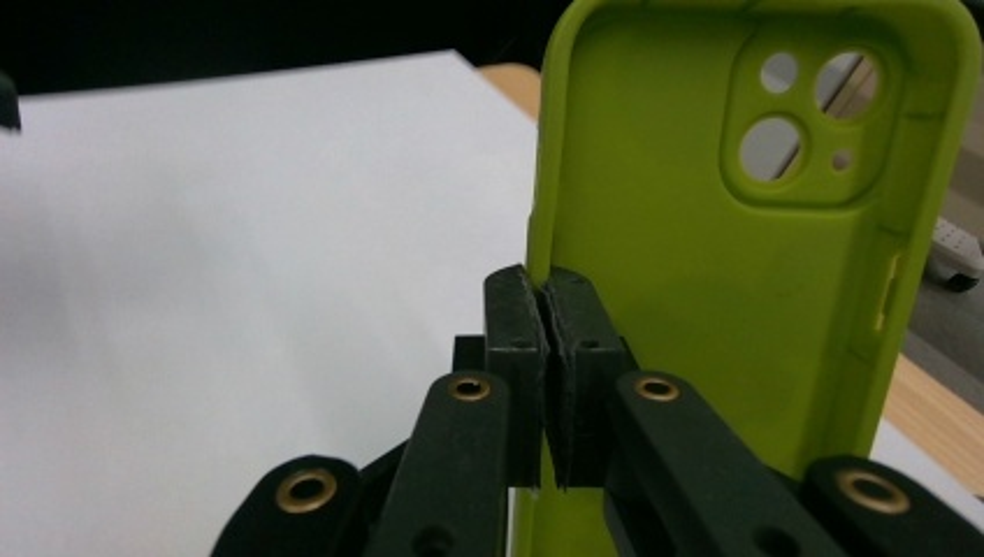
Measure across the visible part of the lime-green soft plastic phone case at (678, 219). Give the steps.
Actual size ~ 7.9 cm
Edge pixels: (533, 206), (929, 242)
Apparent size = sqrt((929 - 533)**2 + (242 - 206)**2) = 398 px
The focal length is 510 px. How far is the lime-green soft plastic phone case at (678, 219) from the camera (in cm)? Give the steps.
Depth = focal length * actual size / apparent size = 510 * 7.9 / 398 = 10.1 cm
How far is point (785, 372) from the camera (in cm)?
11.7
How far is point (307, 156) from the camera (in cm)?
36.5
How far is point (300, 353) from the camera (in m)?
0.254
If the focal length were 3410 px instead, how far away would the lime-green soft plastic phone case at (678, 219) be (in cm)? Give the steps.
Depth = focal length * actual size / apparent size = 3410 * 7.9 / 398 = 67.7 cm
